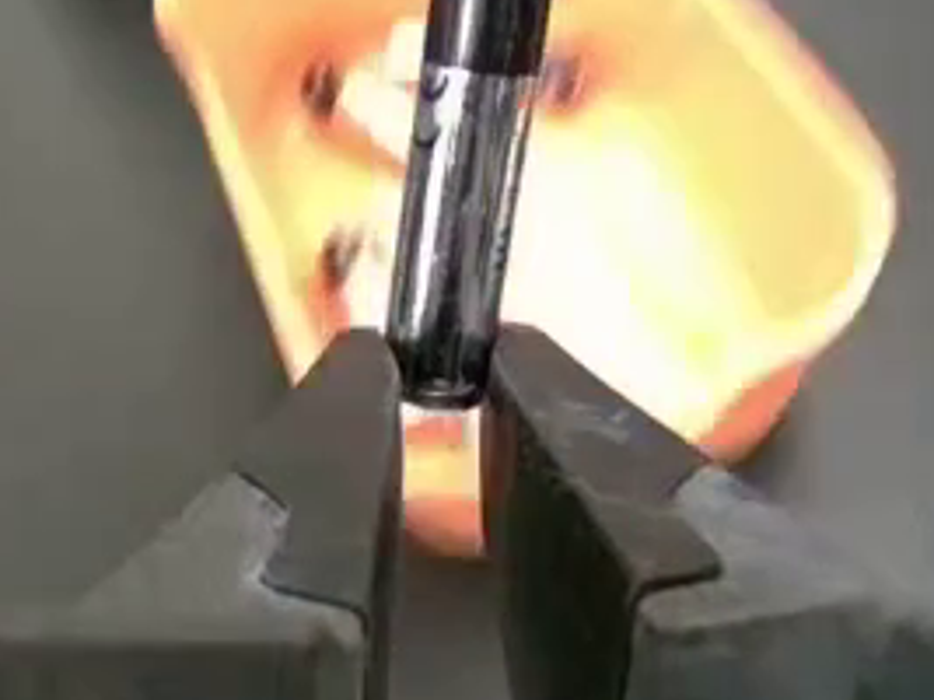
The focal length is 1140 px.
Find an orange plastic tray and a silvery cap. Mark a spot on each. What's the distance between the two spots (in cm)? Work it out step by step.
Orange plastic tray: pixel (767, 127), depth ≈ 22.3 cm
Silvery cap: pixel (470, 159), depth ≈ 10.4 cm
Offset across the image ≈ 7.7 cm
Depth offset = 22.3 − 10.4 = 11.9 cm
Distance = √(offset across the image² + depth offset²) = √(7.7² + 11.9²) = 14.2 cm
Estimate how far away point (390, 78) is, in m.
0.292
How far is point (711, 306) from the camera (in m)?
0.242
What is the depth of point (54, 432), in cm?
27.4
